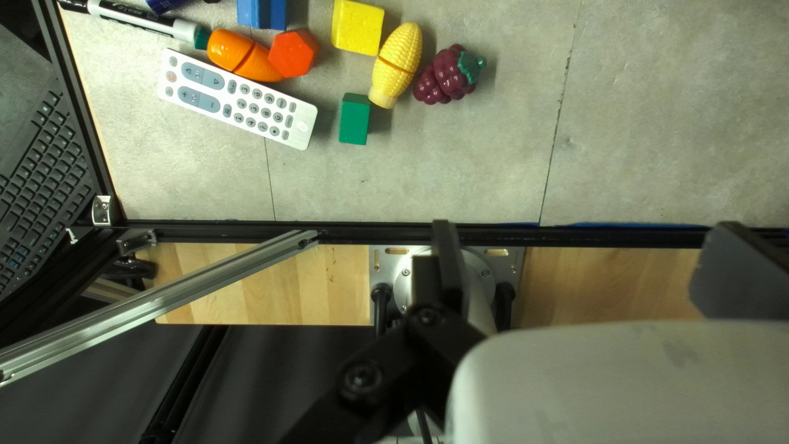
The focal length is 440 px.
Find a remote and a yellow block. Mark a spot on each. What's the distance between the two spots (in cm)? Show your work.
Remote: pixel (204, 88), depth ≈ 41.7 cm
Yellow block: pixel (357, 19), depth ≈ 38.2 cm
Difference across the image ≈ 15.7 cm
Depth difference = 41.7 - 38.2 = 3.5 cm
Distance = sqrt(difference across the image^2 + depth difference^2) = sqrt(15.7^2 + 3.5^2) = 16.1 cm
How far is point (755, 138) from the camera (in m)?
0.462
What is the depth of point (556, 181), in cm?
48.6
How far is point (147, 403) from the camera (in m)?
0.958
